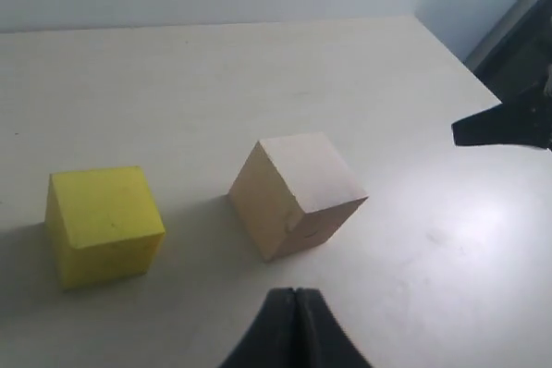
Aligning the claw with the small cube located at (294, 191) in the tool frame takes 0.1 cm left and 4.9 cm down.
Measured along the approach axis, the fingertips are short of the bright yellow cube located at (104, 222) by 17.7 cm.
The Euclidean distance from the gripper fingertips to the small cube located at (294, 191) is 25.0 cm.
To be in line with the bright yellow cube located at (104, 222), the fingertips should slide 12.7 cm left.
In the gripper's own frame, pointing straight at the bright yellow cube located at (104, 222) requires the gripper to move down.
